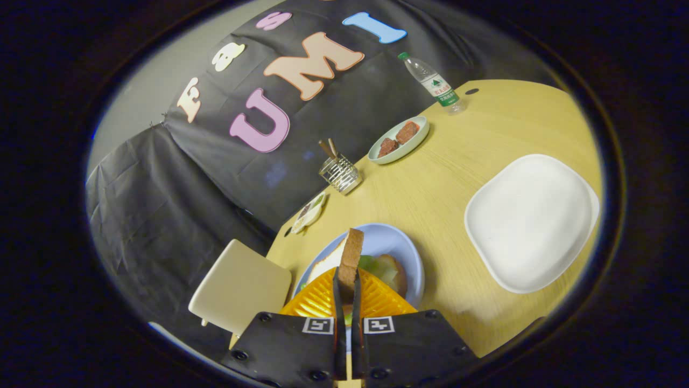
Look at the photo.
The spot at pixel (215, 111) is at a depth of 25.3 in.
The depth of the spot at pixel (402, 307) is 3.3 in.
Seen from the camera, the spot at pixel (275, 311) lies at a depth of 9.8 in.
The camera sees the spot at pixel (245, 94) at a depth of 23.8 in.
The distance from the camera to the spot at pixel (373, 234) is 9.6 in.
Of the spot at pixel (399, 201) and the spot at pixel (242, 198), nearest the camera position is the spot at pixel (399, 201).
